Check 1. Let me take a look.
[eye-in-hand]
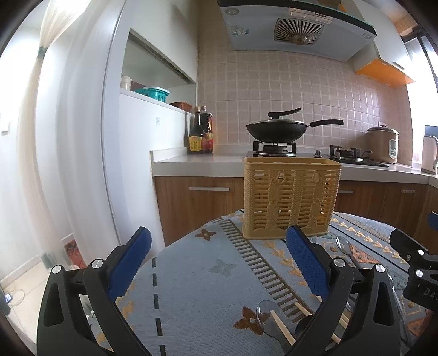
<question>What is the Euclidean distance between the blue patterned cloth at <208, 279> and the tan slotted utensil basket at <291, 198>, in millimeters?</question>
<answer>Just about 191 mm.</answer>
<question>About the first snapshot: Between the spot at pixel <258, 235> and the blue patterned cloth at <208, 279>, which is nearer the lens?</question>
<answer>The blue patterned cloth at <208, 279> is closer to the camera.</answer>
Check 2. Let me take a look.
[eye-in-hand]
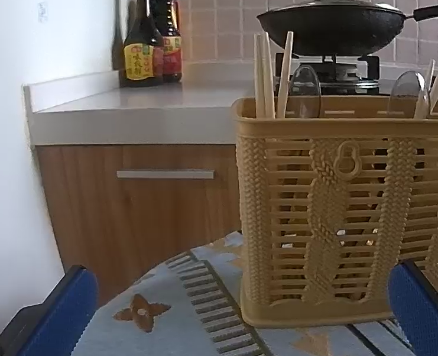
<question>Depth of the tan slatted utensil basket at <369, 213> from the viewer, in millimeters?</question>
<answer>Around 202 mm.</answer>
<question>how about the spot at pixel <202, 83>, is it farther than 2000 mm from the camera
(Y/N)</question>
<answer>N</answer>
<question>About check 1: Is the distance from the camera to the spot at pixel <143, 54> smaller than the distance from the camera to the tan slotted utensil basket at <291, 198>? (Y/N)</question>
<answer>N</answer>
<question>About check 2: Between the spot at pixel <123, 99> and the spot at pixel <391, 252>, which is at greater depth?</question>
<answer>The spot at pixel <123, 99> is farther.</answer>
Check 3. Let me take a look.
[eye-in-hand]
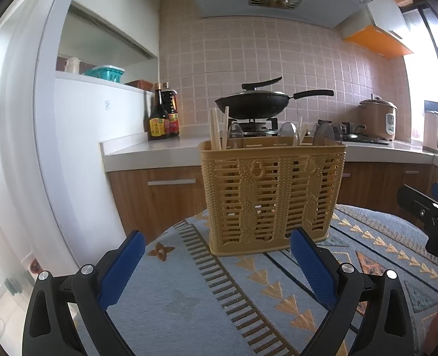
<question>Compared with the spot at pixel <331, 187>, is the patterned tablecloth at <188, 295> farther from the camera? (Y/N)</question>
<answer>N</answer>
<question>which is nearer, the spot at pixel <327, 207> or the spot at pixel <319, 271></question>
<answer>The spot at pixel <319, 271>, it seems.</answer>
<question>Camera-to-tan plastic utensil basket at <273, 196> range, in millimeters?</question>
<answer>Around 207 mm.</answer>
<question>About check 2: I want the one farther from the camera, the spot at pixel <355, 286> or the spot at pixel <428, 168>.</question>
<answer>That's the spot at pixel <355, 286>.</answer>
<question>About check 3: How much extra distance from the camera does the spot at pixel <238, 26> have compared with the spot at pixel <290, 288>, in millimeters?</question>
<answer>by 645 mm</answer>
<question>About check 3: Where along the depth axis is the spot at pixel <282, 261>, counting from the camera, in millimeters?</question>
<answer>Roughly 213 mm.</answer>
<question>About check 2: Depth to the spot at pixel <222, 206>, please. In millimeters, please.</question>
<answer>The camera is 522 mm from the spot at pixel <222, 206>.</answer>
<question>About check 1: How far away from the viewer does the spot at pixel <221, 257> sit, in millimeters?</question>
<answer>I'd say 260 mm.</answer>
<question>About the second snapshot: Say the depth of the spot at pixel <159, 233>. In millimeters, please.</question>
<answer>556 mm.</answer>
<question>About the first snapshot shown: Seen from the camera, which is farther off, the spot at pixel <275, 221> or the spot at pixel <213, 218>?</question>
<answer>The spot at pixel <213, 218> is the farther one.</answer>
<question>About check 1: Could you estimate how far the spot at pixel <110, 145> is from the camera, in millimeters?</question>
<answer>Approximately 384 mm.</answer>
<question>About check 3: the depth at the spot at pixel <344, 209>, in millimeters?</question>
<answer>The camera is 303 mm from the spot at pixel <344, 209>.</answer>
